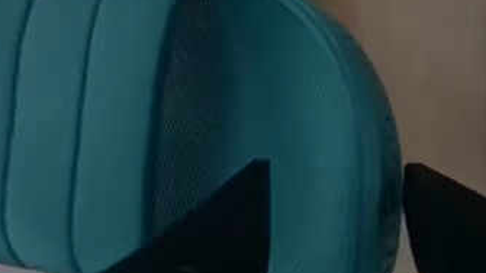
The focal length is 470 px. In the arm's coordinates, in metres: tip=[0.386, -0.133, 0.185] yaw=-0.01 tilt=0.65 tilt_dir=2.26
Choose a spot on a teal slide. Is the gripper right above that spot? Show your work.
Teal slide: pixel (115, 76)
Spot straight below the gripper: (346, 188)
Offset right in the image ≈ -0.057 m
Offset up in the image ≈ 0.029 m
Image right, in the arm's axes = (cos(yaw), sin(yaw)) = (cos(-0.01), sin(-0.01)) = (1.000, -0.010)
Image up, in the arm's axes = (-sin(yaw), cos(yaw)) = (0.010, 1.000)
Move = offset right × image right + offset up × image up = -0.057 × (1.000, -0.010) + 0.029 × (0.010, 1.000) = (-0.057, 0.030) m
Goal = tip + move = (0.386, -0.133) + (-0.057, 0.030) = (0.329, -0.103) m
Length of the move = √((-0.057)² + 0.030²) = 0.064 m
Lined up (within 0.02 m)? 0.064 ≥ 0.02, so no
